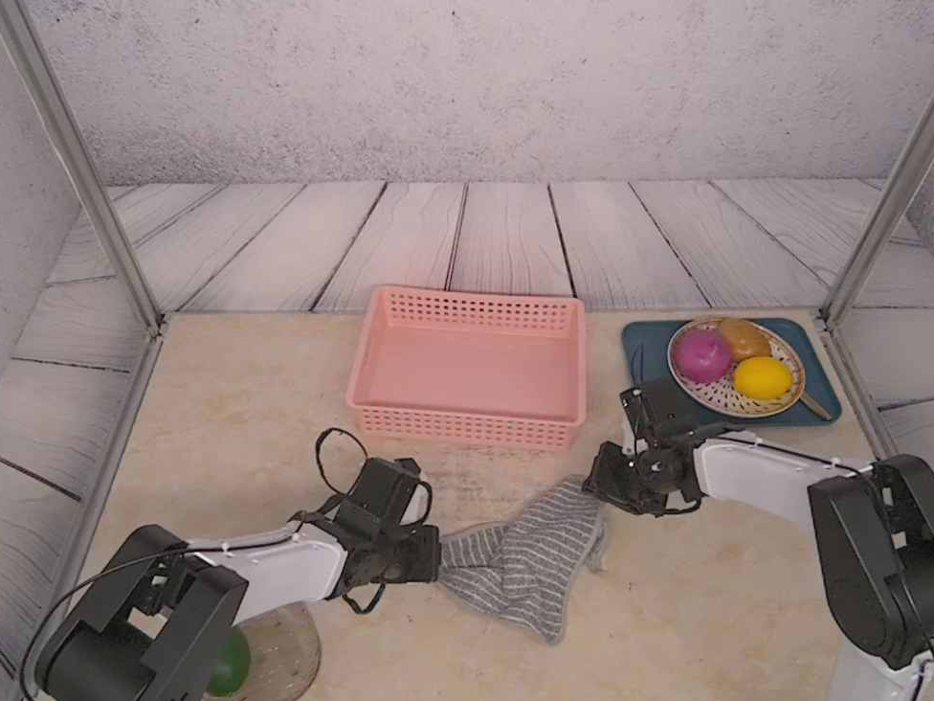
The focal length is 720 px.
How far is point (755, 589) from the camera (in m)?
0.924
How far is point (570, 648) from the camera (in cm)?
87.9
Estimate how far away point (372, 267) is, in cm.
120.2
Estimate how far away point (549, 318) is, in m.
1.175
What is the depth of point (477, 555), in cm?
94.7
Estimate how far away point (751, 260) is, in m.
1.194
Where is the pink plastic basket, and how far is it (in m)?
(506, 354), 1.180 m
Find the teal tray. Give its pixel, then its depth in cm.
(646, 344), 117.6 cm
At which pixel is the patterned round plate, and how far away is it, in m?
(734, 404), 1.095 m
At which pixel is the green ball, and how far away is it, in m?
(226, 676), 0.802 m
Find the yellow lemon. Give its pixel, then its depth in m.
(758, 377), 1.093 m
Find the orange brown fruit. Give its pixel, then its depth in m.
(744, 339), 1.115 m
